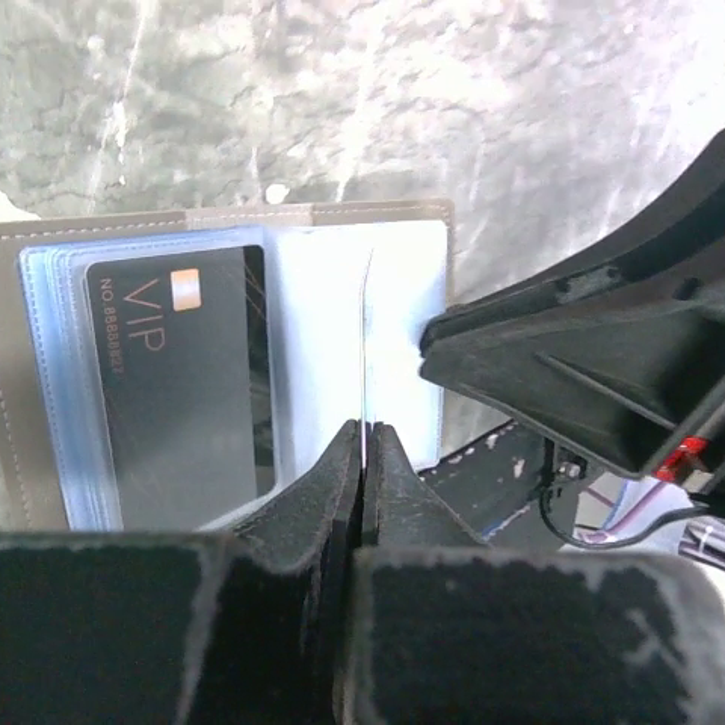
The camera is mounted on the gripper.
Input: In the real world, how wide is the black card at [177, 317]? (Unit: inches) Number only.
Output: 2.0
